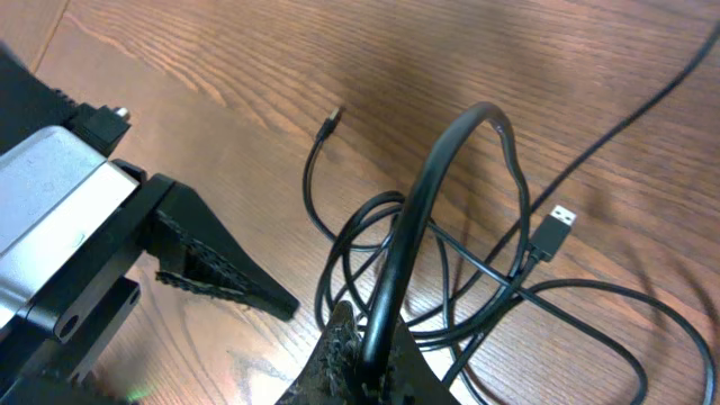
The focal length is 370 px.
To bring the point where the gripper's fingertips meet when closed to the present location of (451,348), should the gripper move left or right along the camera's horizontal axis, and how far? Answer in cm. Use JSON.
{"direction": "right", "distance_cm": 7.0}

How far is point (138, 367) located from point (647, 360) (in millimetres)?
482

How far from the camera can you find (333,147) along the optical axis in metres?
0.351

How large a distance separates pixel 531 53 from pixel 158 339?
47.2 centimetres

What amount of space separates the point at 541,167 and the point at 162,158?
0.431 meters

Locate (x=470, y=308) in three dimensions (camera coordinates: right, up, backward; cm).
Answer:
(8.5, -8.1, -27.3)

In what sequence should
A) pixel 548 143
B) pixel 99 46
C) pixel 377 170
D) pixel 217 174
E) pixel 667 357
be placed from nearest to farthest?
1. pixel 667 357
2. pixel 548 143
3. pixel 377 170
4. pixel 217 174
5. pixel 99 46

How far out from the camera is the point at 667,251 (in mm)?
228

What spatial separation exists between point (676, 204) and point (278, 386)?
33.9 cm

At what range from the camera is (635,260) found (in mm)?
234

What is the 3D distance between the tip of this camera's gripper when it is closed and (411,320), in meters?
0.209

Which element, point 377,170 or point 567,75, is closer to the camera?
point 567,75

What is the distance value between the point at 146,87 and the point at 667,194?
0.584 meters

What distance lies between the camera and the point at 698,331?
0.216 m

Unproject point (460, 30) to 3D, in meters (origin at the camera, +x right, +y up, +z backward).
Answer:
(0.090, 0.147, -0.315)

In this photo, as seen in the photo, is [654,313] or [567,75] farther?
[567,75]

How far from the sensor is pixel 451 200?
293 millimetres

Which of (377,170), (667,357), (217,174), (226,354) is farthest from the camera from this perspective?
(217,174)

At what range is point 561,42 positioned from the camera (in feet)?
0.909

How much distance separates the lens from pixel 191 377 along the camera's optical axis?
1.246ft

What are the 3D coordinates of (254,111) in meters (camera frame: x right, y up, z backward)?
(-0.113, 0.099, -0.406)

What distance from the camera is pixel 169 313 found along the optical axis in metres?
0.410

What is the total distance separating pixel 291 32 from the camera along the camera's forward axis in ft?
1.319

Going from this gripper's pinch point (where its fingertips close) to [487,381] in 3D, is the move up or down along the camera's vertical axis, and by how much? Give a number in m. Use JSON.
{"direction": "down", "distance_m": 0.095}

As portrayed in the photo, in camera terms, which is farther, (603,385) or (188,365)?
(188,365)

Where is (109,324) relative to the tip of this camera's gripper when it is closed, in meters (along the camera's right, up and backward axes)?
(-0.109, -0.020, -0.064)

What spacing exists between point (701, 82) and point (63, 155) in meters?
0.336
